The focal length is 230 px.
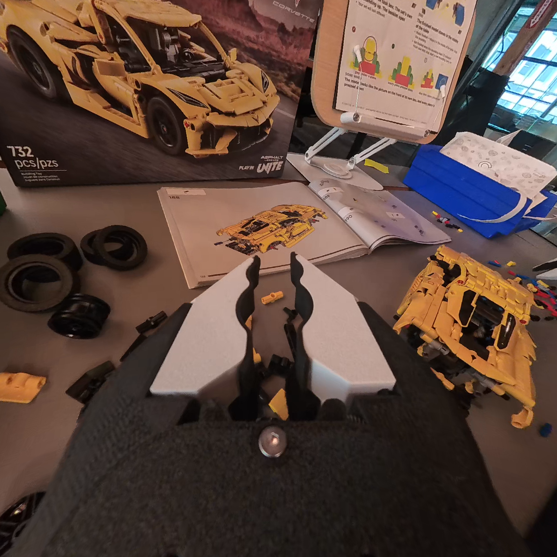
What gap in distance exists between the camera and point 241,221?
1.085 ft

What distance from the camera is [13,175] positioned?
257mm

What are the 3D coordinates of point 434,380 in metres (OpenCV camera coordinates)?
(0.044, 0.029, 0.066)

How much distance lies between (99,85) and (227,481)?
36.7 centimetres

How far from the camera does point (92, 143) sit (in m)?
0.276

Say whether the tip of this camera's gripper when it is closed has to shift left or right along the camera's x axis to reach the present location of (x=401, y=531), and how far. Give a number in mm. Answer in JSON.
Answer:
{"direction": "right", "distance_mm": 20}

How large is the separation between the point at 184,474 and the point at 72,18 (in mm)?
365

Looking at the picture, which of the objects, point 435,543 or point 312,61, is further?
point 312,61

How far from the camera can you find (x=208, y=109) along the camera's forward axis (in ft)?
1.053

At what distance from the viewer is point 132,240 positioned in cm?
23.6

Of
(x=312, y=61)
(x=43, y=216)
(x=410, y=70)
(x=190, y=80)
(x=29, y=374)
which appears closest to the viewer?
(x=29, y=374)

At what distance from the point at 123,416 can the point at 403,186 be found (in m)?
0.768

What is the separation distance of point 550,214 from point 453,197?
68.5cm

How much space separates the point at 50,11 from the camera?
0.205 metres

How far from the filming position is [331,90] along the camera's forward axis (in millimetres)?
374

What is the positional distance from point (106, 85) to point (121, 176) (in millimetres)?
99

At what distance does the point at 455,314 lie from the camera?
22.5 centimetres

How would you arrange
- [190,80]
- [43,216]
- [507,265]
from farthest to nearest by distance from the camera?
[507,265]
[190,80]
[43,216]

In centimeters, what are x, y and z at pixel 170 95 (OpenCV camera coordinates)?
(-13.3, -22.6, 28.8)

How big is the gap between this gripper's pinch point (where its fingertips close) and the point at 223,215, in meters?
0.206

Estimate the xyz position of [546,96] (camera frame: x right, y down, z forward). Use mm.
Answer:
(5335, -3623, 4643)

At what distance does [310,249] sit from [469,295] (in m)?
0.181

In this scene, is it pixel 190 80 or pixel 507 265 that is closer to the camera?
pixel 190 80

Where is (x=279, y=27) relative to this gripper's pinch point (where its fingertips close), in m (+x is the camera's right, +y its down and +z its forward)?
(0.001, -0.315, 0.155)

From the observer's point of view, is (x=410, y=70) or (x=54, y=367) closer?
(x=54, y=367)

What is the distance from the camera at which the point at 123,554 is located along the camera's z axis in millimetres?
36

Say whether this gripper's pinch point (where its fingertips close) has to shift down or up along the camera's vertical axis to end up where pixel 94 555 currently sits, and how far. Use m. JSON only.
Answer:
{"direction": "down", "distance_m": 0.058}
